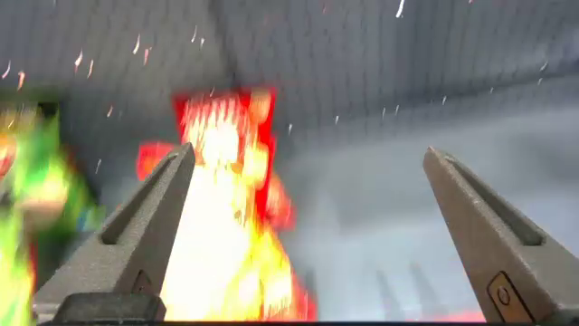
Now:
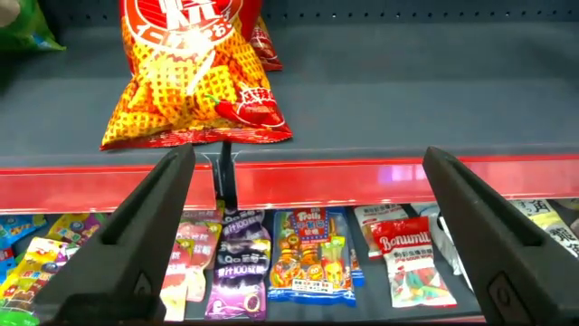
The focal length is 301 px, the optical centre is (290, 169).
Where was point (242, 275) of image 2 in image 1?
out of view
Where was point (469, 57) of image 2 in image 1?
hidden
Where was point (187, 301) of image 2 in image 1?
out of view
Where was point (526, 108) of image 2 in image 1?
hidden
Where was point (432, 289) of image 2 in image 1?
out of view
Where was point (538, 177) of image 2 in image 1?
out of view
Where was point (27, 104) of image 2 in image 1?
hidden
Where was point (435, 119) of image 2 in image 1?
[446, 281]
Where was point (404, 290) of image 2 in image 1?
out of view
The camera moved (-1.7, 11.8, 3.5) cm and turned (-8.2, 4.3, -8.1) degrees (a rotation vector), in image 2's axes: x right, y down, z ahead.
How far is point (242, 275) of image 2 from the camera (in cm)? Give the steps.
Match in image 1: out of view, so can't triangulate
Depth by eye ≈ 49.2 cm
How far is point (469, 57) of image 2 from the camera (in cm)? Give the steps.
Match in image 1: hidden, so can't triangulate
Depth by eye ≈ 33.3 cm
